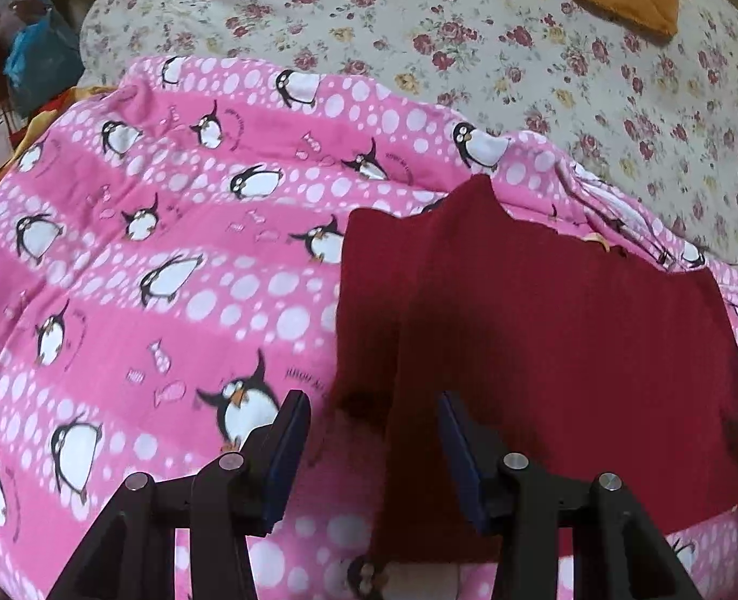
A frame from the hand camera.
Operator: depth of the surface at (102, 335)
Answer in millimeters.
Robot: Close to 174 mm.
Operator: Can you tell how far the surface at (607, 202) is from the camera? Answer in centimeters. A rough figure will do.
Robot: That's 26 cm.
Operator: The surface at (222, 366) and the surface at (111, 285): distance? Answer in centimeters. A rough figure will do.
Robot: Best guess: 14 cm.
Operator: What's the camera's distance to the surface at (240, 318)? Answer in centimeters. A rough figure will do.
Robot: 19 cm, roughly.
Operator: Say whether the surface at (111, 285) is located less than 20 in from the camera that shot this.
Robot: Yes
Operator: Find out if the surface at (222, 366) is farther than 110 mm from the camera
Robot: Yes
